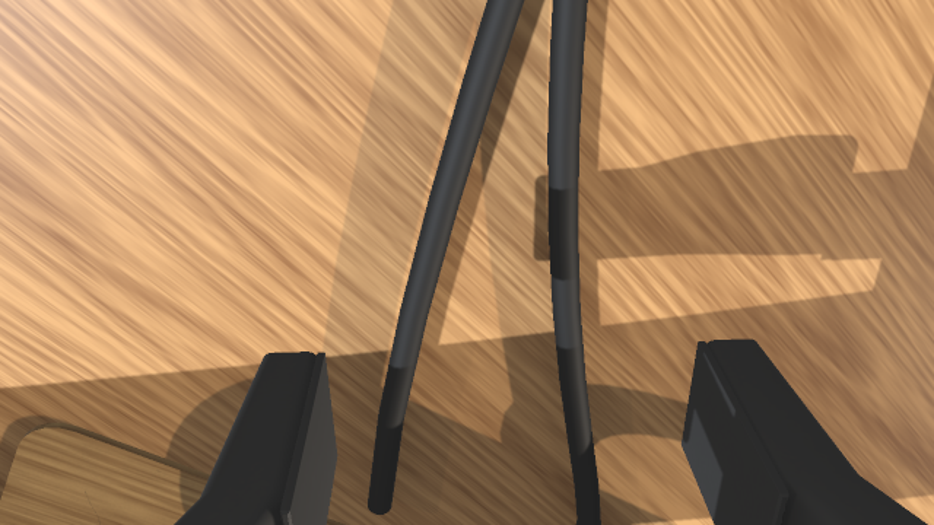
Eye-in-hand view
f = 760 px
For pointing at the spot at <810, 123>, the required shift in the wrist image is up.
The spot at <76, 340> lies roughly 0.125 meters from the fingertips.
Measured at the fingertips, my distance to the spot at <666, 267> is 0.073 meters.
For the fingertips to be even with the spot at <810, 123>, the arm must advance 0.057 meters.
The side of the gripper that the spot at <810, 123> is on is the right.
